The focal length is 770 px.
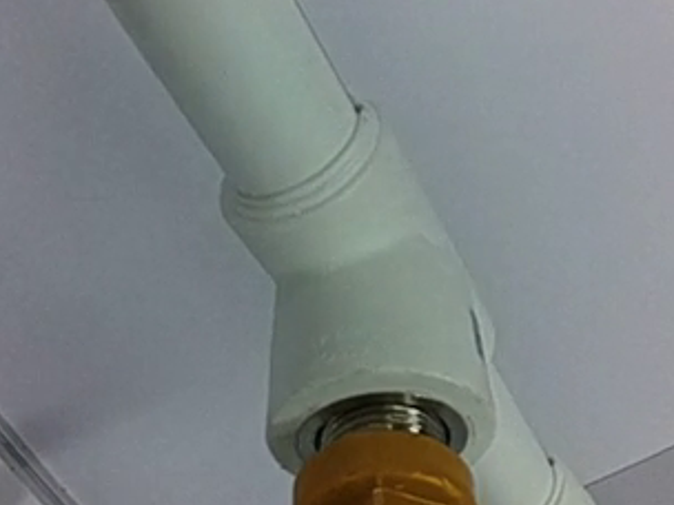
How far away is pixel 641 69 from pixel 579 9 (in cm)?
5.6

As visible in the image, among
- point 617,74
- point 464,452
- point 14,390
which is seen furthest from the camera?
point 14,390

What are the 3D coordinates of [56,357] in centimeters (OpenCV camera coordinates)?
(-21.3, 8.0, 55.3)

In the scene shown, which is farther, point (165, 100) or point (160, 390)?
point (160, 390)

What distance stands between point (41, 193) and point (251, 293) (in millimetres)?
161

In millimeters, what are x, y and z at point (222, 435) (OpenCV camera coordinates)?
(-89, 141, 574)

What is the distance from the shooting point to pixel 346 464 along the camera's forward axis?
0.100 meters

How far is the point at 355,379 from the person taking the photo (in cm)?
11.1

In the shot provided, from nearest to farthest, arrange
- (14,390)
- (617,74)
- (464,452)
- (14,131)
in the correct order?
(464,452), (617,74), (14,131), (14,390)

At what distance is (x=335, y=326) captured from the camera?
0.394 ft

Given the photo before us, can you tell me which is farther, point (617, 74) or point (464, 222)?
point (464, 222)

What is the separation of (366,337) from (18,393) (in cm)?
53.1

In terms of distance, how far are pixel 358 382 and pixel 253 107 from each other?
0.046 metres

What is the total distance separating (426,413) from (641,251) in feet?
1.388

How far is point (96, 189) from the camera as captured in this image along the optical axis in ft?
1.617

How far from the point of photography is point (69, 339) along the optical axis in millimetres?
545

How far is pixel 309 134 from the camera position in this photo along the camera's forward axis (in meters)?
0.126

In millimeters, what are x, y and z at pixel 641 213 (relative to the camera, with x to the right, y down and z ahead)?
(201, -25, 476)

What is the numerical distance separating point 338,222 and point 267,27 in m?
0.035

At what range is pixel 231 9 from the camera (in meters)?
0.111

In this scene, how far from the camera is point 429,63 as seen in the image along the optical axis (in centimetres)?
44.4

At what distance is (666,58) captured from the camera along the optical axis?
1.419ft

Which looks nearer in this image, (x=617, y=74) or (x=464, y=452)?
(x=464, y=452)
